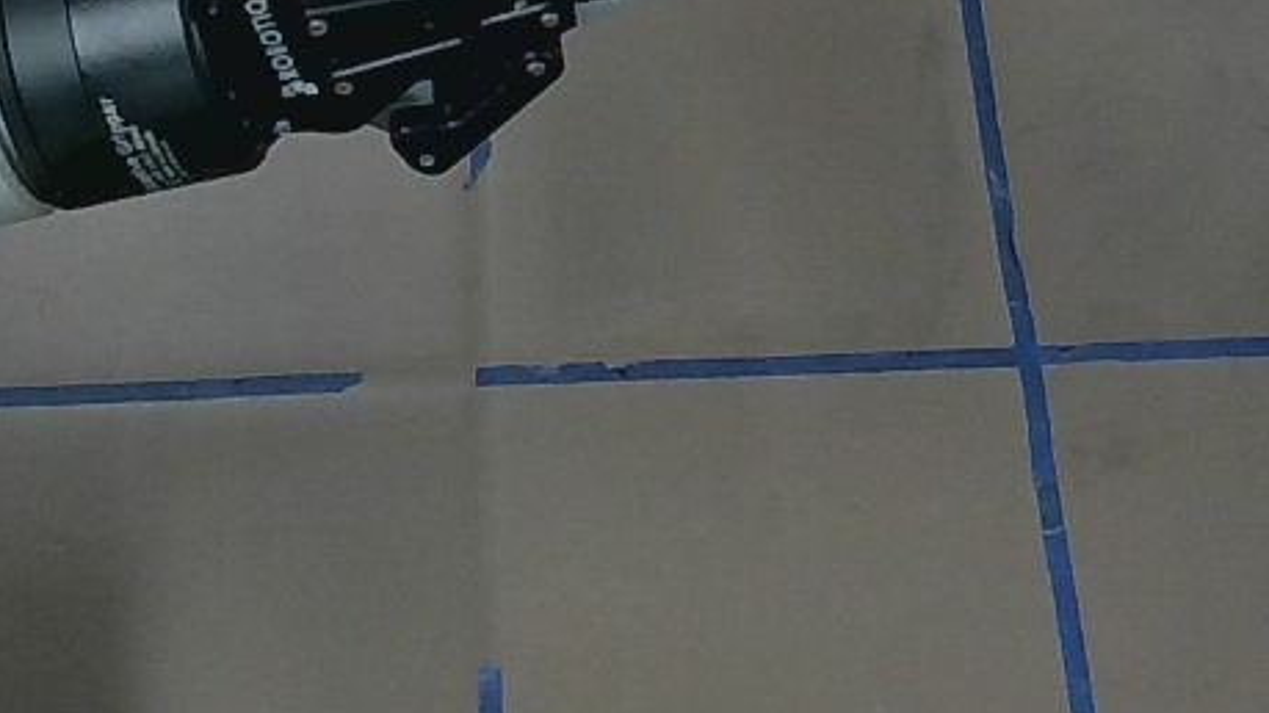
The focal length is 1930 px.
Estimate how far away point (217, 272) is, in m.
0.912
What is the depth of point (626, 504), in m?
0.855
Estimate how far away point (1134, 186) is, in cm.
90.7
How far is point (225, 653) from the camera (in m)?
0.835
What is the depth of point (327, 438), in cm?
87.3
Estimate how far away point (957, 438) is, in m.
0.862
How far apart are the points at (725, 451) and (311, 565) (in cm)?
19.1
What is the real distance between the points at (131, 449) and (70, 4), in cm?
41.2
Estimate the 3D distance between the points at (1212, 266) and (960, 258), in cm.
11.4
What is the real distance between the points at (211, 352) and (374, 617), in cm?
15.3
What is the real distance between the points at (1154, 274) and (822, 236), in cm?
15.1
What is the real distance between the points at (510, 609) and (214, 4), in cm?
40.4
